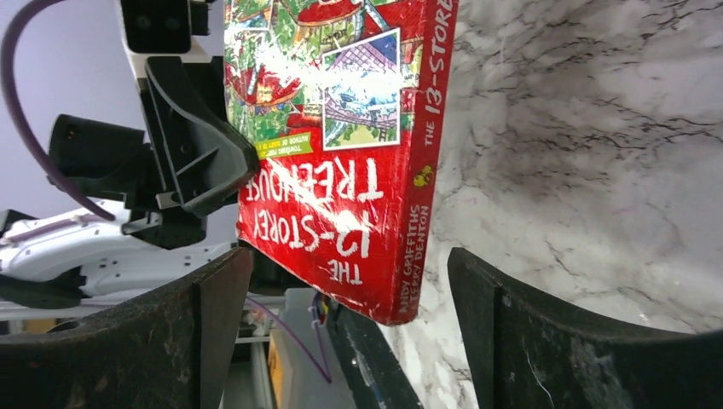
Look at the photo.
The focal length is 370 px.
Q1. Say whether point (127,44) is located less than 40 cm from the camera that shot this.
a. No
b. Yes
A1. b

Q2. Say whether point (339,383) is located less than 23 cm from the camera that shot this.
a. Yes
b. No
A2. b

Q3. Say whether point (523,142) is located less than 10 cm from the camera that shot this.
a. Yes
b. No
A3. b

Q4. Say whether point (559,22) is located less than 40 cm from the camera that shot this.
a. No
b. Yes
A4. b

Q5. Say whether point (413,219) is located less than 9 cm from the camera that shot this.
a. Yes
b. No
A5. b

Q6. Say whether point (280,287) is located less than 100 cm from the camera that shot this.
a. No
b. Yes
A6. b

